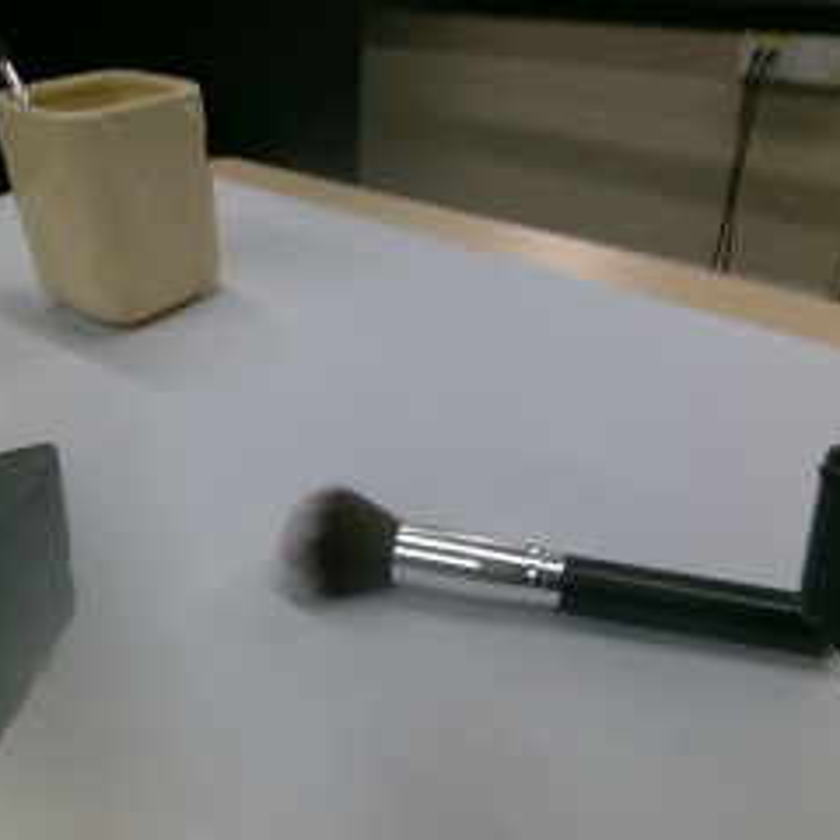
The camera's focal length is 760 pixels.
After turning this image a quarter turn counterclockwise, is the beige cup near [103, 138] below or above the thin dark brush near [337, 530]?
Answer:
Below.
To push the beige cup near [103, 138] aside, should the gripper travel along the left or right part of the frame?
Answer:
Left.
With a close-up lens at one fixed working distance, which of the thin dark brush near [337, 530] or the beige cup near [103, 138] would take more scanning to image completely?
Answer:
The beige cup.
